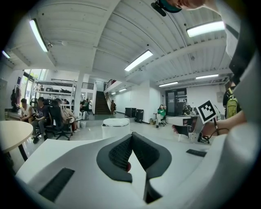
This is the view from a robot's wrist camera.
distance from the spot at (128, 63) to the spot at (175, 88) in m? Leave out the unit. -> 3.70
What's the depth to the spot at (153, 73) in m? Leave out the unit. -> 2.67
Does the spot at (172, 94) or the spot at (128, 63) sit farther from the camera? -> spot at (172, 94)
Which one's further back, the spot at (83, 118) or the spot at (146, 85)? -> spot at (146, 85)
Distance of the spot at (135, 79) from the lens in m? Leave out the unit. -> 3.53
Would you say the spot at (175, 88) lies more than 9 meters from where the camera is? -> no
